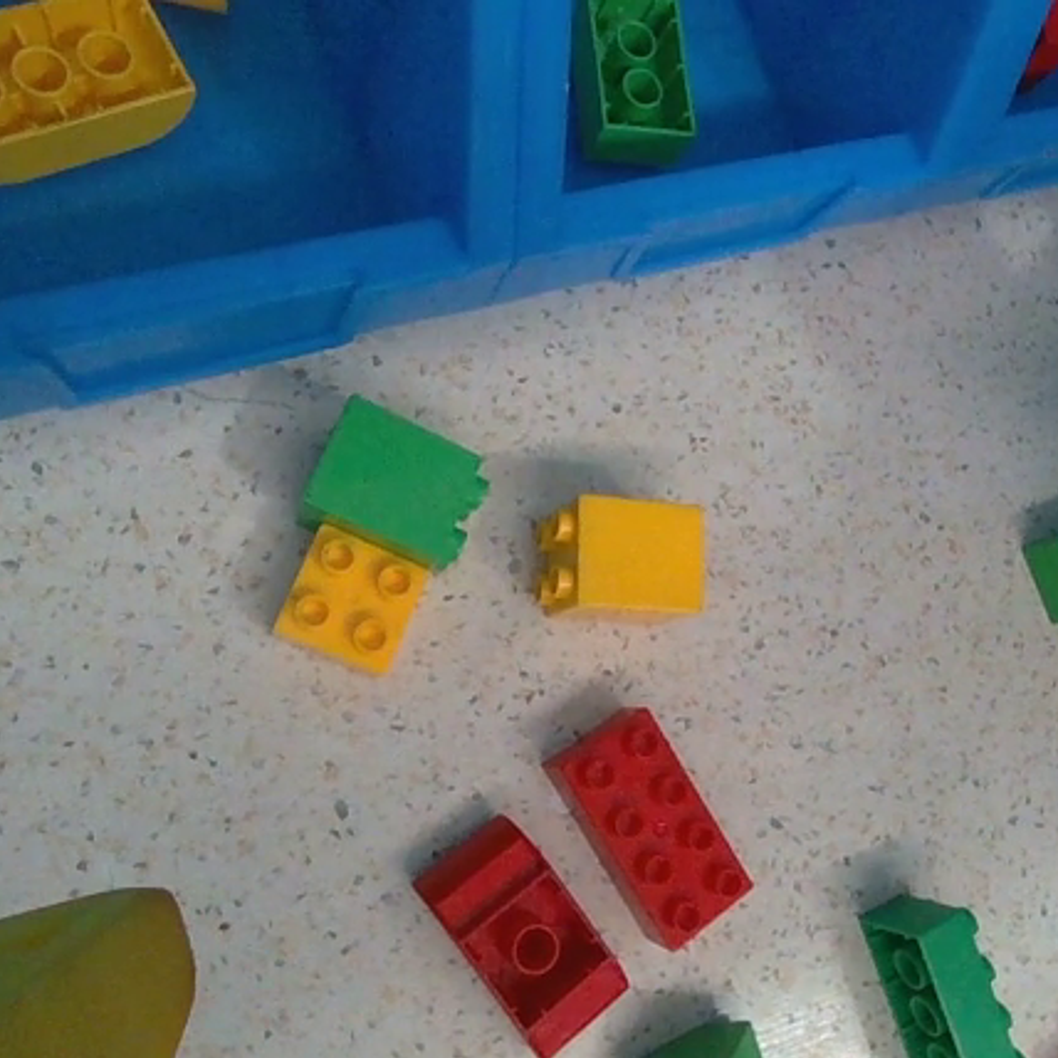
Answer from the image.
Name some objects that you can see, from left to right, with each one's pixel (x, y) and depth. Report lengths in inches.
- yellow toy brick: [352, 599]; 10.0 in
- green toy brick: [384, 478]; 9.9 in
- yellow toy brick: [601, 554]; 10.6 in
- red toy brick: [624, 784]; 10.9 in
- green toy brick: [631, 87]; 12.1 in

